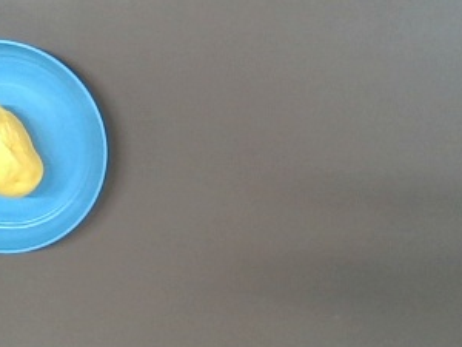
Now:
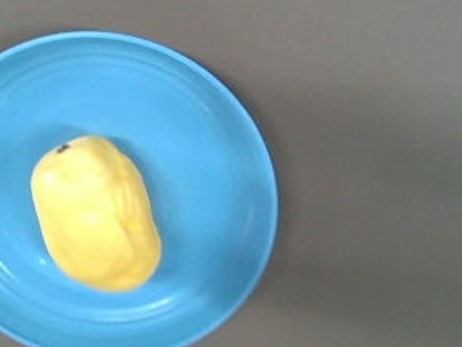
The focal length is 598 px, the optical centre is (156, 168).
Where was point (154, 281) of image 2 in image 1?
[47, 194]
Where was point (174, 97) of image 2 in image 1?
[35, 74]
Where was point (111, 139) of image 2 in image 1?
[3, 105]
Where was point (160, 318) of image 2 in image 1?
[55, 218]
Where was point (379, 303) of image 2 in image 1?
[195, 186]
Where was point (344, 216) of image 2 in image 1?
[156, 132]
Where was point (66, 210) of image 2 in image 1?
out of view
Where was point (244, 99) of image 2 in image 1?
[78, 69]
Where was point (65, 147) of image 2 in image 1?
out of view
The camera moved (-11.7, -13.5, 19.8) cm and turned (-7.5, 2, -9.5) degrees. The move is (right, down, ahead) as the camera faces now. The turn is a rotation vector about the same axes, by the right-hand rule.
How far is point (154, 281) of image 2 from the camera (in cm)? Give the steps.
Same point in image 1: (47, 194)
Lens distortion: small
Corrected for the turn = (47, 194) rotated by (7.5, -2, 9.5) degrees = (28, 95)
Parallax in y = 95 − 281 = -186 px
Pixels from centre = 95 − 168 = -73 px
Depth = (focal length × move down − pixels from centre × move ahead) ÷ parallax = (598 × (-13.5) − (-73) × 19.8) ÷ (-186) = (-8073 − (-1445.4)) ÷ (-186) = -6627.6 ÷ (-186) = 35.6 cm
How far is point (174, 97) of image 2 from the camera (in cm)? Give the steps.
Same point in image 1: (35, 74)
Lens distortion: small
Corrected for the turn = (35, 74) rotated by (7.5, -2, 9.5) degrees = (33, -31)
Parallax in x = 33 − 174 = -141 px
Pixels from centre = 33 − 156 = -123 px
Depth = (focal length × move right − pixels from centre × move ahead) ÷ parallax = (598 × (-11.7) − (-123) × 19.8) ÷ (-141) = (-6996.6 − (-2435.4)) ÷ (-141) = -4561.2 ÷ (-141) = 32.3 cm
